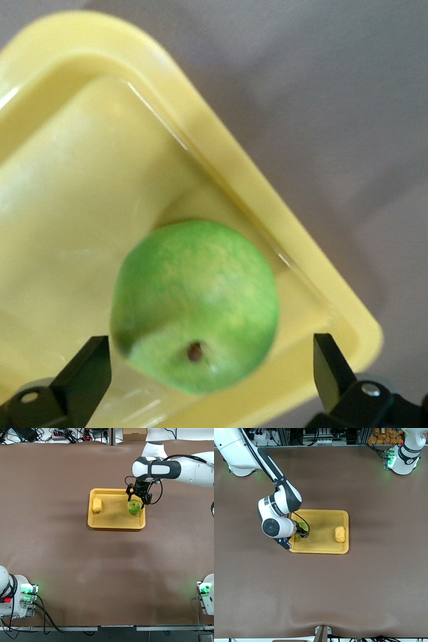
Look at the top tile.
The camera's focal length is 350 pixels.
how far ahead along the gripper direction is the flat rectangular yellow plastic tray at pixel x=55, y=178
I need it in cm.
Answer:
1.7cm.
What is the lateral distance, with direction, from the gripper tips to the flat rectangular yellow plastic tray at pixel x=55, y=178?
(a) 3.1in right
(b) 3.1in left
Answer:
b
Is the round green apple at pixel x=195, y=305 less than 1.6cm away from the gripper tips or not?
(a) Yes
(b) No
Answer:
b
